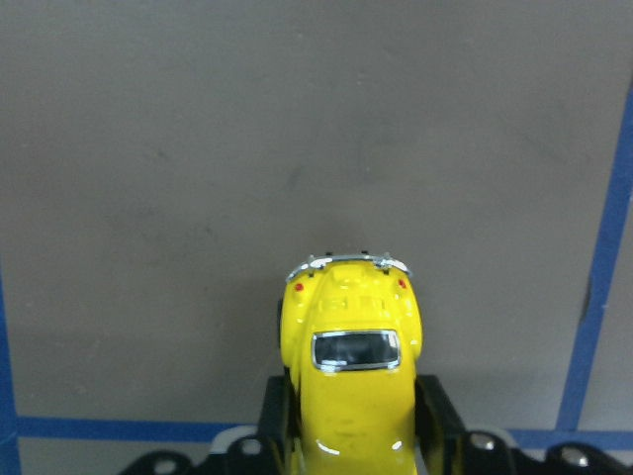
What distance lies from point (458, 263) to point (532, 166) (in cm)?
4.5

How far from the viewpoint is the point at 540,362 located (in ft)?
0.631

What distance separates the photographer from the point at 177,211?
171 millimetres

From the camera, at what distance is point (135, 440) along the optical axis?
7.63 inches

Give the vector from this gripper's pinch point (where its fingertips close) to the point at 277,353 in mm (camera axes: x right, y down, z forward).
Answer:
(-28, -11, 26)

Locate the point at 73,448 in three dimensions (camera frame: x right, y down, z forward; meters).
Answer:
(-0.103, 0.089, 0.193)

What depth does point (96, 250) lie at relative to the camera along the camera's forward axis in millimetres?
174

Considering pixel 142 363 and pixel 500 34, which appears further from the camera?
pixel 142 363

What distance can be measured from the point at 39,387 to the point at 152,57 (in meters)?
0.138

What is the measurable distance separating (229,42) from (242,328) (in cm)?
10.6

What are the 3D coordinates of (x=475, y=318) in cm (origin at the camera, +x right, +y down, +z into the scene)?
(6.3, 3.3, 18.6)

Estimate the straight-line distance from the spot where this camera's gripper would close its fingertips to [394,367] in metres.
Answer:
0.027

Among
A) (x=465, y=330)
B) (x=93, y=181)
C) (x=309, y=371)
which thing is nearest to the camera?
(x=309, y=371)

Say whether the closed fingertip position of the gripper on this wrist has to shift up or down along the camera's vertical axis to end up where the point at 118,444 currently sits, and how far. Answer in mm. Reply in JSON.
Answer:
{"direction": "down", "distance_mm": 30}

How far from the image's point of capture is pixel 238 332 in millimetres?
184

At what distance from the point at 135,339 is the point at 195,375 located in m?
0.028

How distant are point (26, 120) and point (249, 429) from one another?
131 mm

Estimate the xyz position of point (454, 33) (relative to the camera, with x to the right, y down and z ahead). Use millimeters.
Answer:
(47, -71, 160)

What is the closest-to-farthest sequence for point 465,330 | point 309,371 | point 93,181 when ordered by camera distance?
point 309,371 → point 93,181 → point 465,330

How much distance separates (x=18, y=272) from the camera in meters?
0.174

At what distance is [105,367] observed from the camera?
18.5 cm

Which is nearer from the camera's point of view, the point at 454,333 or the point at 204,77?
the point at 204,77

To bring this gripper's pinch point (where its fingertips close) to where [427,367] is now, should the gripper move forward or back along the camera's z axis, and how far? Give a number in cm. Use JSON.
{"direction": "forward", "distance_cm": 3.1}

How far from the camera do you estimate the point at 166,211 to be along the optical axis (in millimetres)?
171

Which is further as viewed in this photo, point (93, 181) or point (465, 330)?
point (465, 330)

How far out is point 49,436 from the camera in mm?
192

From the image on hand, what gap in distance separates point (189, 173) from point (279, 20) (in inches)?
2.44
